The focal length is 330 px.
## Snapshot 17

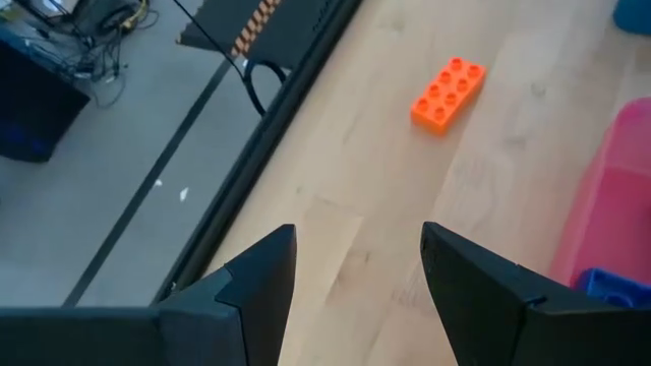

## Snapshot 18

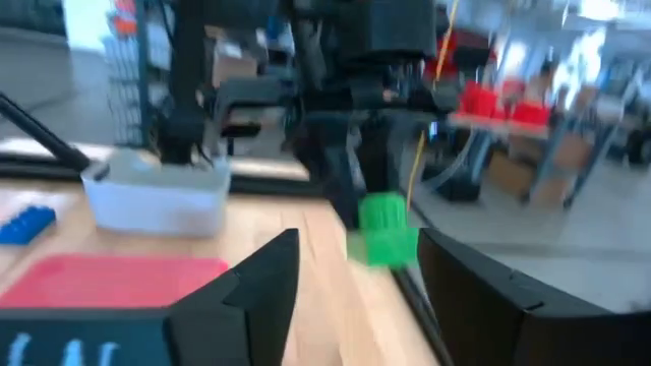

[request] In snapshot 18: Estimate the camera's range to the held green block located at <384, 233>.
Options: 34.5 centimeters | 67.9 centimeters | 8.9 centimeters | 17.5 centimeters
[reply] 17.5 centimeters
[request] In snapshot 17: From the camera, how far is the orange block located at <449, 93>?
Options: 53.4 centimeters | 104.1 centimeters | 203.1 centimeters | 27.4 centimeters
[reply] 27.4 centimeters
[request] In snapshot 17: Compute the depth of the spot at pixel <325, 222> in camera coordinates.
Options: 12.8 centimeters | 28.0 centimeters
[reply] 28.0 centimeters
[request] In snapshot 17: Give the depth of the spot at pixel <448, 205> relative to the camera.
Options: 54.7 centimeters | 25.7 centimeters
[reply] 25.7 centimeters
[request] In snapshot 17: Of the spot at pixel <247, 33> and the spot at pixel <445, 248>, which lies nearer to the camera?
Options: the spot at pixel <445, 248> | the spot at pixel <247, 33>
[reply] the spot at pixel <445, 248>
